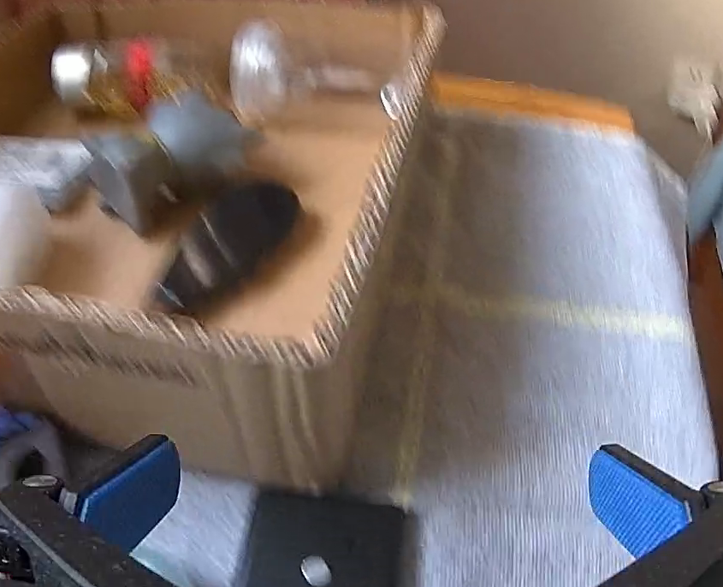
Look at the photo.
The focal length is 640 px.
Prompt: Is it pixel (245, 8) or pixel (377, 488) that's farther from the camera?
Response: pixel (245, 8)

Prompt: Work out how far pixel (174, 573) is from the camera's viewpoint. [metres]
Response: about 0.187 m

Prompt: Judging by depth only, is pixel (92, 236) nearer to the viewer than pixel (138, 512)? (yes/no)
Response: no

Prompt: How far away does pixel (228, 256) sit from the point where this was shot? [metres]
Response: about 0.247 m

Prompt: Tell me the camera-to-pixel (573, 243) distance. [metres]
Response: about 0.301 m

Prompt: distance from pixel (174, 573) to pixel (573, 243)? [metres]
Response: about 0.232 m

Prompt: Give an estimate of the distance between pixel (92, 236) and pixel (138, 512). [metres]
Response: about 0.195 m

